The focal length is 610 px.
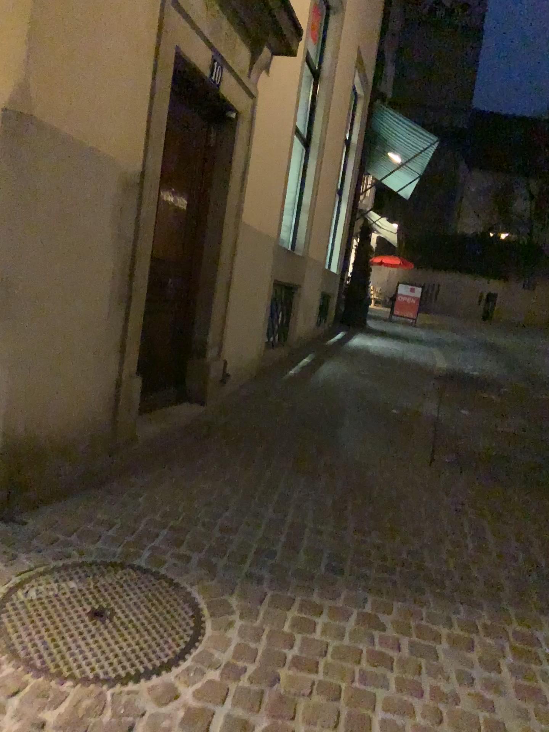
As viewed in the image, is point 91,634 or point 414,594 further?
point 414,594

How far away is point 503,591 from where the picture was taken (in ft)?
8.52

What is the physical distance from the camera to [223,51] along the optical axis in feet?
13.9

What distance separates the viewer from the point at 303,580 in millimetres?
2508

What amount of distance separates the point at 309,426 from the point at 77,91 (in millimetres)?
2861

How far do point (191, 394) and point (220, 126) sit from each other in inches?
82.2

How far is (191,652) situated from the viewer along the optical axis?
78.3 inches

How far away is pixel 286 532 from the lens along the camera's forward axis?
2.93m

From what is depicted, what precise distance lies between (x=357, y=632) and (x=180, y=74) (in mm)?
3269

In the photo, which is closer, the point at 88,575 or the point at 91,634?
the point at 91,634

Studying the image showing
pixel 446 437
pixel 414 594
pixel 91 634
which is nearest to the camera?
pixel 91 634

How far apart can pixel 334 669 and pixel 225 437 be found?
2273 millimetres

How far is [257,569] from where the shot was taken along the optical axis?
2561 millimetres

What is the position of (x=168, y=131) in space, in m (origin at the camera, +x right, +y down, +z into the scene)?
(-0.67, -1.44, 3.87)

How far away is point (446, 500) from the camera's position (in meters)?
3.57

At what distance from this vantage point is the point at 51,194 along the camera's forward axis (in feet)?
8.45

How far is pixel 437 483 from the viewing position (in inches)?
151

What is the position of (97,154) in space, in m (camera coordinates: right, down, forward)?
(-0.83, -0.96, 2.87)

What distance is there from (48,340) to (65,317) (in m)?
0.17

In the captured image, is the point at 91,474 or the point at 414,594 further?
the point at 91,474

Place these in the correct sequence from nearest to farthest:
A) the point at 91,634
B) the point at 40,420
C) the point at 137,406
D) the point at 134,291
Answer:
the point at 91,634 → the point at 40,420 → the point at 134,291 → the point at 137,406

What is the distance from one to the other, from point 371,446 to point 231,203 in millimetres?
2221

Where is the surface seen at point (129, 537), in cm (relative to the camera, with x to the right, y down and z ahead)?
(-63, 78, 265)
